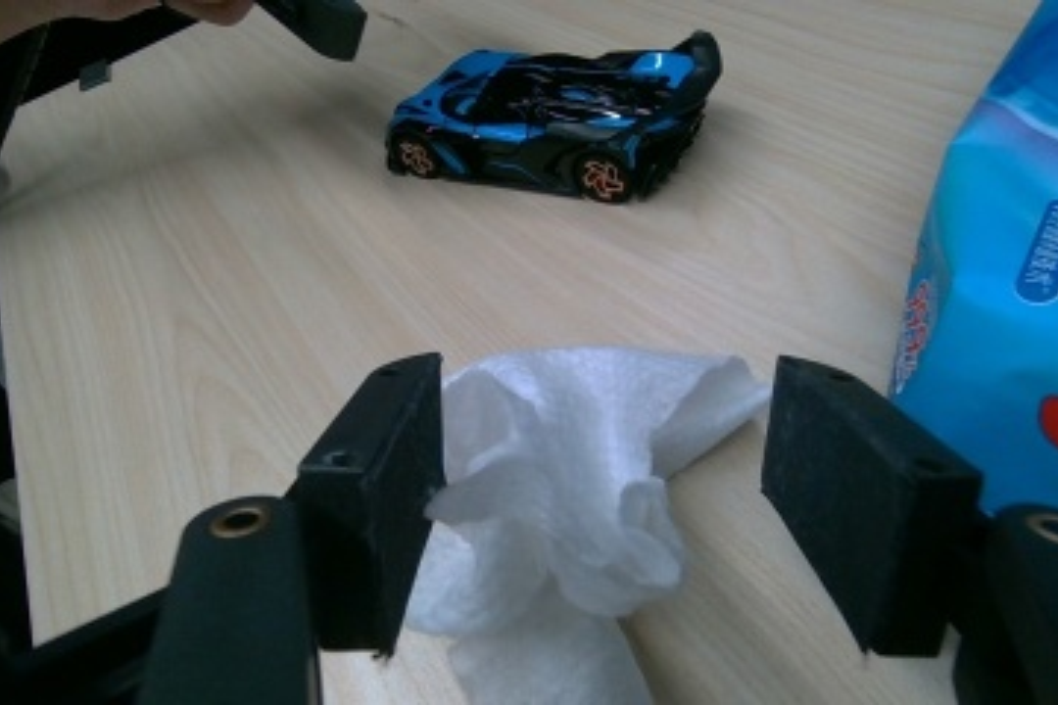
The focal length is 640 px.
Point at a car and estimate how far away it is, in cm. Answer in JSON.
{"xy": [559, 124], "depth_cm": 23.6}
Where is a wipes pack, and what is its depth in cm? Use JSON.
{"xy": [1030, 359], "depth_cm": 10.1}
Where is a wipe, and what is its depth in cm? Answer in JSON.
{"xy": [577, 421], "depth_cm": 13.6}
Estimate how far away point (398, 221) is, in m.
0.265
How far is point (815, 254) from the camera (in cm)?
20.3
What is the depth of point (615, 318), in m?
0.204
